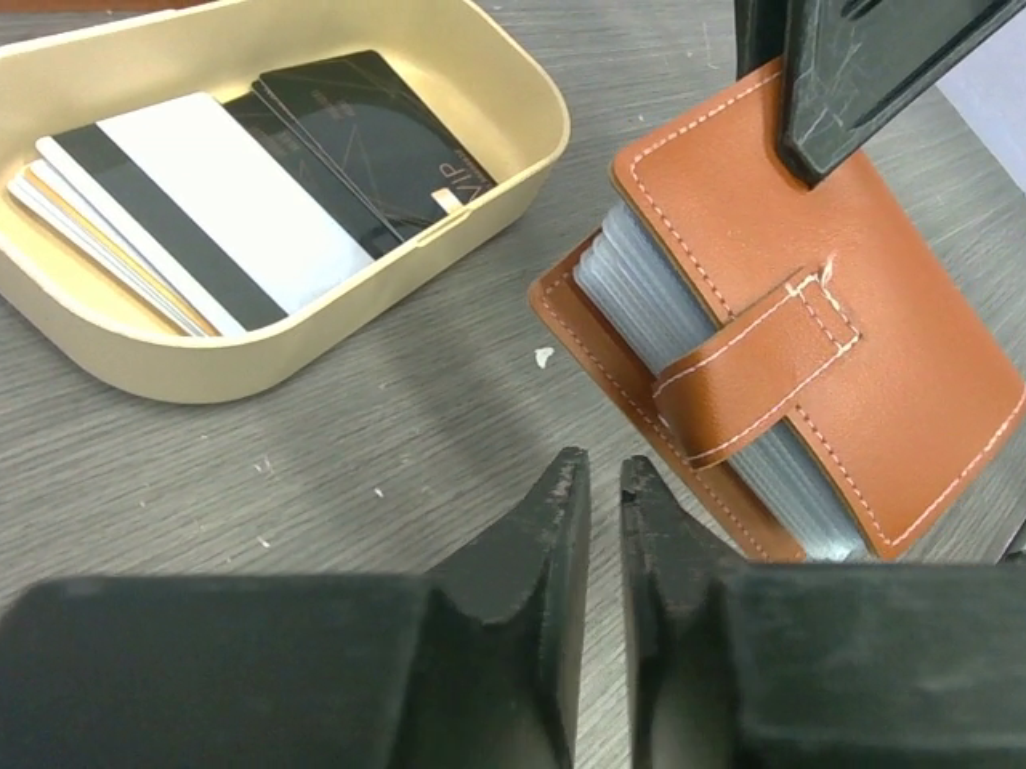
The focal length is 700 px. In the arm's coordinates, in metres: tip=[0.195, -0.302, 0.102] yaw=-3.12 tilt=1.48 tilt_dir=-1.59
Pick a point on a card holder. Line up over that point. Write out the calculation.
Card holder: at (852, 353)
Spot straight below the gripper: (474, 587)
Gap right in the image: about 0.039 m
Gap up in the image: about 0.019 m
Image right, in the arm's axes = (cos(yaw), sin(yaw)) = (cos(-3.12), sin(-3.12)) = (-1.000, -0.022)
Image up, in the arm's axes = (-sin(yaw), cos(yaw)) = (0.022, -1.000)
Move = gap right * image right + gap up * image up = 0.039 * (-1.000, -0.022) + 0.019 * (0.022, -1.000) = (-0.039, -0.020) m
Target = tip + move = (0.195, -0.302) + (-0.039, -0.020) = (0.156, -0.322) m
Distance to move = sqrt((-0.039)^2 + (-0.020)^2) = 0.044 m
Lined up already (within 0.02 m)? 0.044 >= 0.02, so no
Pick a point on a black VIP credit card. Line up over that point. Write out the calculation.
Black VIP credit card: at (342, 100)
Spot straight below the gripper: (474, 587)
Gap right in the image: about -0.079 m
Gap up in the image: about 0.167 m
Image right, in the arm's axes = (cos(yaw), sin(yaw)) = (cos(-3.12), sin(-3.12)) = (-1.000, -0.022)
Image up, in the arm's axes = (-sin(yaw), cos(yaw)) = (0.022, -1.000)
Move = gap right * image right + gap up * image up = -0.079 * (-1.000, -0.022) + 0.167 * (0.022, -1.000) = (0.083, -0.165) m
Target = tip + move = (0.195, -0.302) + (0.083, -0.165) = (0.278, -0.467) m
Distance to move = sqrt(0.083^2 + (-0.165)^2) = 0.185 m
Lined up already (within 0.02 m)? 0.185 >= 0.02, so no
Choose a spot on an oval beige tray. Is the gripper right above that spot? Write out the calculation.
Oval beige tray: at (40, 87)
Spot straight below the gripper: (474, 587)
Gap right in the image: about -0.148 m
Gap up in the image: about 0.103 m
Image right, in the arm's axes = (cos(yaw), sin(yaw)) = (cos(-3.12), sin(-3.12)) = (-1.000, -0.022)
Image up, in the arm's axes = (-sin(yaw), cos(yaw)) = (0.022, -1.000)
Move = gap right * image right + gap up * image up = -0.148 * (-1.000, -0.022) + 0.103 * (0.022, -1.000) = (0.150, -0.100) m
Target = tip + move = (0.195, -0.302) + (0.150, -0.100) = (0.345, -0.402) m
Distance to move = sqrt(0.150^2 + (-0.100)^2) = 0.180 m
Lined up (within 0.02 m)? 0.180 >= 0.02, so no
